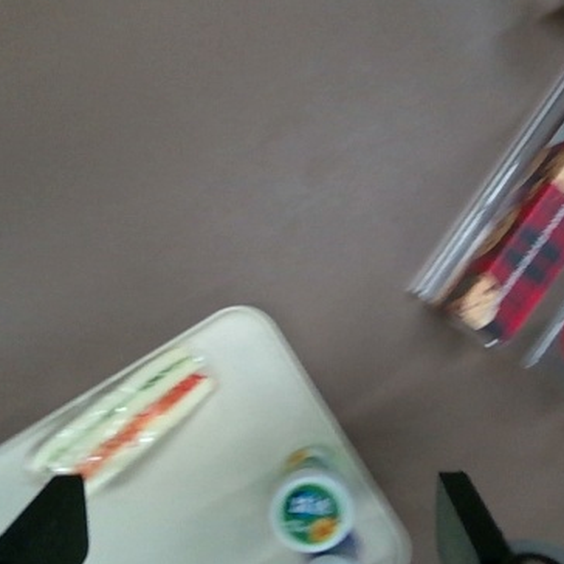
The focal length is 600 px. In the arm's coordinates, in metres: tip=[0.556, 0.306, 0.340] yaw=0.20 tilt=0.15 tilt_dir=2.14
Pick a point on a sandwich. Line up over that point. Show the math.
Sandwich: at (124, 420)
Where the gripper would land: (318, 341)
Error right in the image ~ -0.160 m
Error up in the image ~ -0.061 m
Image right, in the arm's axes = (cos(yaw), sin(yaw)) = (cos(0.20), sin(0.20)) = (0.980, 0.199)
Image up, in the arm's axes = (-sin(yaw), cos(yaw)) = (-0.199, 0.980)
Move = error right * image right + error up * image up = -0.160 * (0.980, 0.199) + (-0.061) * (-0.199, 0.980) = (-0.145, -0.092) m
Target = tip + move = (0.556, 0.306) + (-0.145, -0.092) = (0.411, 0.214) m
Distance to move = sqrt((-0.145)**2 + (-0.092)**2) = 0.172 m
Lined up before the move (within 0.02 m)? 0.172 >= 0.02, so no
